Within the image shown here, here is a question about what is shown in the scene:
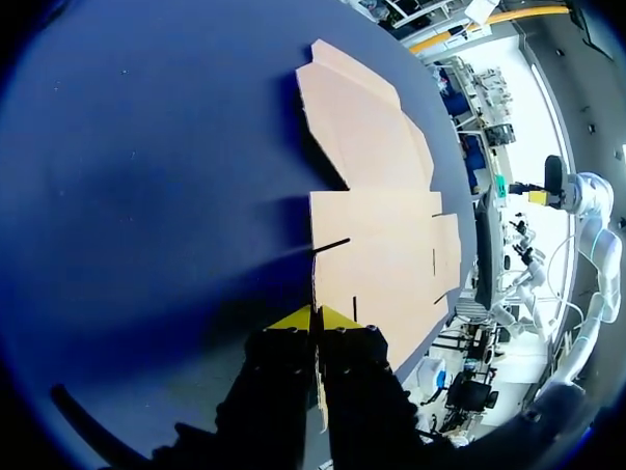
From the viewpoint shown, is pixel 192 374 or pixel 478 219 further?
pixel 478 219

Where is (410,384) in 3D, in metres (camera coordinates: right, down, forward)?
(1.073, 1.689, 1.851)

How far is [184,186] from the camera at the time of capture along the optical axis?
105 mm

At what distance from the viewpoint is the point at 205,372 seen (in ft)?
0.330

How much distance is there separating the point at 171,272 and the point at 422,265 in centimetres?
26.2

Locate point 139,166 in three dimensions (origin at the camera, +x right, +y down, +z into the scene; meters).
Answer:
(-0.095, -0.036, 0.088)

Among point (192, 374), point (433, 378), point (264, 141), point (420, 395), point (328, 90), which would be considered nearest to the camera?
point (192, 374)

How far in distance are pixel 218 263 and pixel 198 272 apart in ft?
0.043

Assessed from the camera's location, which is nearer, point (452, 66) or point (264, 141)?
point (264, 141)

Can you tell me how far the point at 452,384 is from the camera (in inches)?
82.26

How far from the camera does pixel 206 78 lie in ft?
0.361

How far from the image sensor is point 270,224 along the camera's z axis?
0.138 metres

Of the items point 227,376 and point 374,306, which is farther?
point 374,306

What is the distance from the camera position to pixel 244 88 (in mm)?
129

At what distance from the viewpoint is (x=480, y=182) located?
10.769ft

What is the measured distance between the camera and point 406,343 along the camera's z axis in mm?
231

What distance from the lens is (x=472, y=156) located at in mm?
3131

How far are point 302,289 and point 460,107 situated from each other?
456.9 cm

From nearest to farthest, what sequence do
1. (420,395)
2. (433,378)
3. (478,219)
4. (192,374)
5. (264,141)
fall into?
(192,374)
(264,141)
(478,219)
(433,378)
(420,395)

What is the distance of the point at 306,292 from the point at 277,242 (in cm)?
4.1

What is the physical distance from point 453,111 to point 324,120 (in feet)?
14.717

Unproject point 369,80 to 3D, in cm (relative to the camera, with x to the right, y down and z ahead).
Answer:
(7.3, -20.2, 22.8)

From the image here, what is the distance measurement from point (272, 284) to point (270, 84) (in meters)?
0.152
